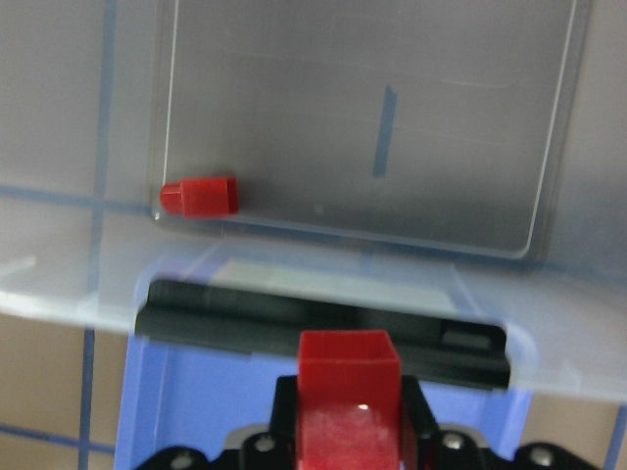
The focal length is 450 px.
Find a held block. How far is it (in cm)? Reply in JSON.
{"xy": [348, 391], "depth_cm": 14.2}
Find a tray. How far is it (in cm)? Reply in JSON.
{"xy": [195, 391], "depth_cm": 40.8}
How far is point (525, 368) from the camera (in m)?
0.212
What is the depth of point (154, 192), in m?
0.385
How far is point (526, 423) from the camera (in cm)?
39.1
